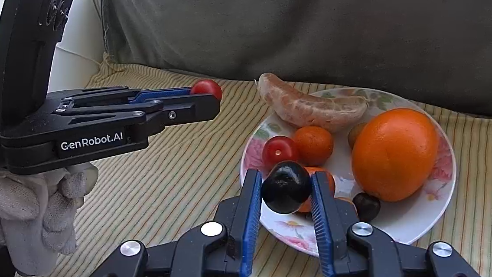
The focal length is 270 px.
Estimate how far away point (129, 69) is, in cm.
46.3
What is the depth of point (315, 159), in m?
0.226
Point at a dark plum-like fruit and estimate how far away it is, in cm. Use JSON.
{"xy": [285, 187], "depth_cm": 11.3}
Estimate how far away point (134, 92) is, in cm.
18.3
